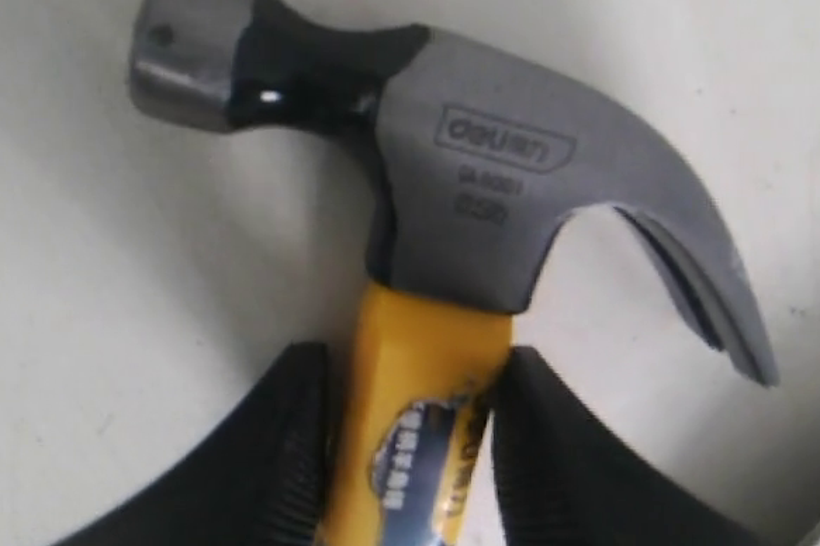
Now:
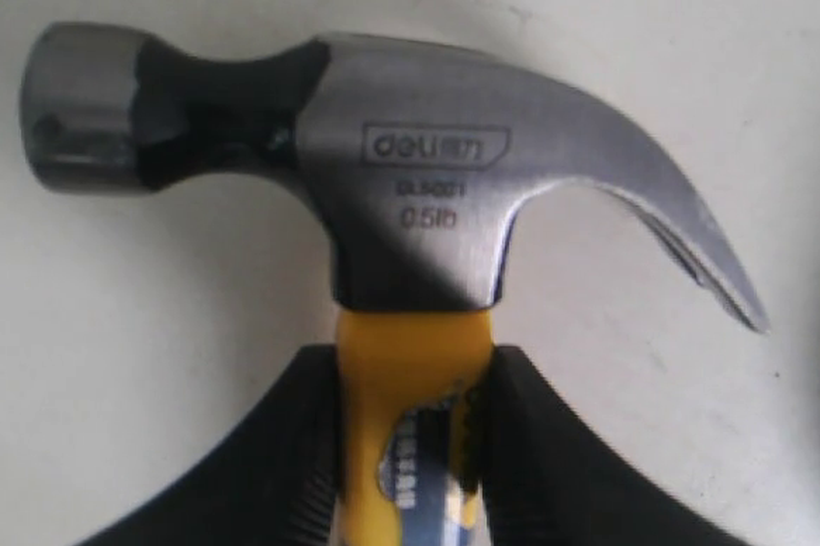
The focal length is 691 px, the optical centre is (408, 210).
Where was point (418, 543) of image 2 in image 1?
moved
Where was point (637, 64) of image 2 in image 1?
[574, 240]
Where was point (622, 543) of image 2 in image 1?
on the gripper
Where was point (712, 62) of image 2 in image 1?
[638, 264]
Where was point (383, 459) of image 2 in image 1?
moved
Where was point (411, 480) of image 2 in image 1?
moved
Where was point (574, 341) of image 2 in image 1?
hidden
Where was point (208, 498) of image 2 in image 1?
on the gripper
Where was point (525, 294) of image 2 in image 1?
hidden
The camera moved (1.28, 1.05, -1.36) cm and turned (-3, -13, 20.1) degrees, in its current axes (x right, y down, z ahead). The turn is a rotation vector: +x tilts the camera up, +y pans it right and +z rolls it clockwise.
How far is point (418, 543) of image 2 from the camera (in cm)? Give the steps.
Match in image 1: it moved, so can't triangulate
Estimated depth ≈ 10.9 cm
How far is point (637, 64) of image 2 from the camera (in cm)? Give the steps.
Match in image 1: (574, 240)
Lens distortion: small
Without the rotation = (574, 240) rotated by (3, 13, -20.1) degrees = (743, 112)
Disparity in x = 743 - 637 = 106 px
Pixels from centre = 743 - 408 = 335 px
Depth = (focal length * move right - pixels from centre * move ahead) / disparity = (691 * 1.28 - 335 * (-1.36)) / 106 = (884.48 - (-455.6)) / 106 = 1340.08 / 106 = 12.6 cm
